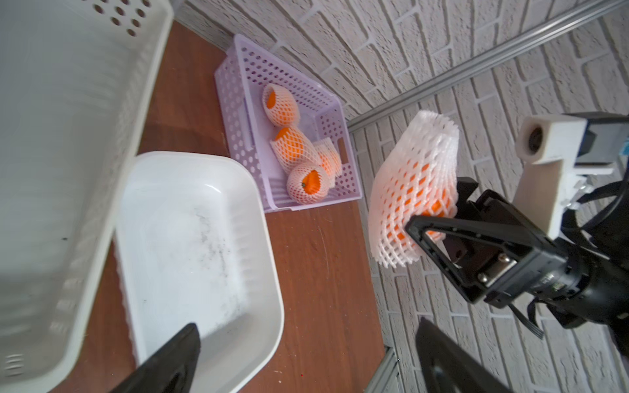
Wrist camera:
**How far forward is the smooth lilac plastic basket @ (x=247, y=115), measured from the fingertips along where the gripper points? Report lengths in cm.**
27.5 centimeters

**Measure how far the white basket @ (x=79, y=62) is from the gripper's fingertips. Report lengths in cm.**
34.5 centimeters

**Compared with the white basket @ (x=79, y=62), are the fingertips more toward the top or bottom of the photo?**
bottom

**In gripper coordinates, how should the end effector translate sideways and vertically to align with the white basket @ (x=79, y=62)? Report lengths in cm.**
left 24.8 centimeters; up 10.8 centimeters

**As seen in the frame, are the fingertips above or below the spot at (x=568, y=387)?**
above

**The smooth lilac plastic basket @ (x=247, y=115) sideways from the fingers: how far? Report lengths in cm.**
left 8.9 centimeters

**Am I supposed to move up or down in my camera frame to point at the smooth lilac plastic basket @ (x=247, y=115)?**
up

